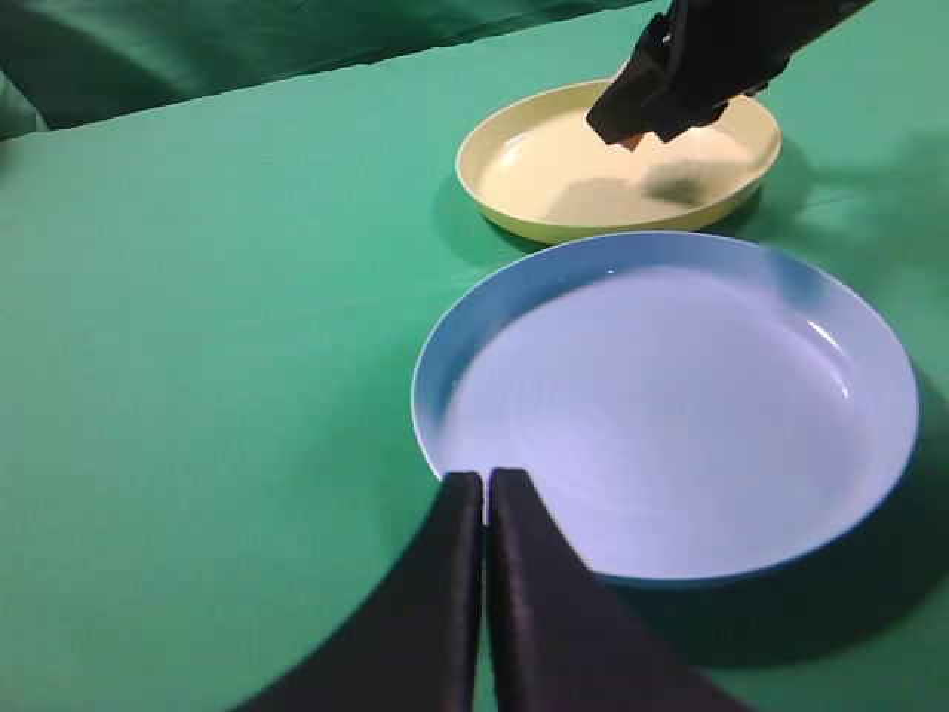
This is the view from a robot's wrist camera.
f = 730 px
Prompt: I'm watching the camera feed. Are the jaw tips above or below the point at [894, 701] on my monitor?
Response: above

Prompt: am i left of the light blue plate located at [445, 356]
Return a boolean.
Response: false

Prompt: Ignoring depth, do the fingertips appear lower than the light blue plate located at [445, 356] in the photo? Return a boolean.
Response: true

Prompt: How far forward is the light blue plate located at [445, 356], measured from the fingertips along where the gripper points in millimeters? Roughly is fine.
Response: 207

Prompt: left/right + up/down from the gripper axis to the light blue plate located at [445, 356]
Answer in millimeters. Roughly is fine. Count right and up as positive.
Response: (-17, -58)

